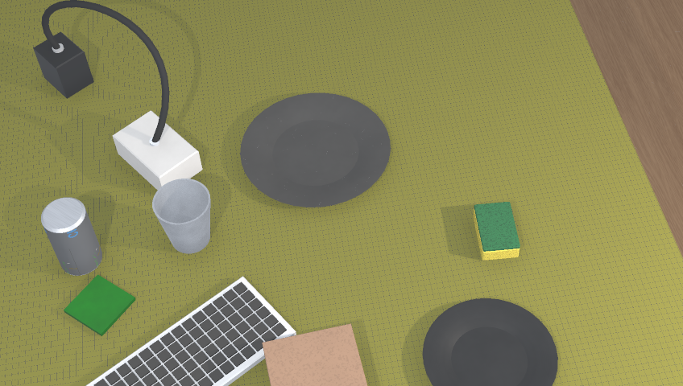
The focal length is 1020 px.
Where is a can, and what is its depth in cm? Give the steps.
Location: (72, 236)
Edge pixels: (52, 244), (92, 228)
Size in pixels = √((92 − 52)² + (244 − 228)²) = 43 px
True size ≈ 6.3 cm
Depth = focal length × true size / size in pixels = 1020 × 6.3 / 43 = 149.4 cm
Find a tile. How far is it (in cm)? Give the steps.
Location: (99, 305)
Edge pixels: (82, 323), (116, 286)
Size in pixels = √((116 − 82)² + (323 − 286)²) = 50 px
True size ≈ 7.5 cm
Depth = focal length × true size / size in pixels = 1020 × 7.5 / 50 = 153.0 cm
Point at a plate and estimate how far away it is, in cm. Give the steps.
Location: (489, 346)
Edge pixels: (424, 342), (553, 342)
Size in pixels = 553 − 424 = 129 px
True size ≈ 18.6 cm
Depth = focal length × true size / size in pixels = 1020 × 18.6 / 129 = 147.1 cm
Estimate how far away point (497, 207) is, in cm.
160.6
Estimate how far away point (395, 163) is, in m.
1.71
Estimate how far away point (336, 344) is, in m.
1.44
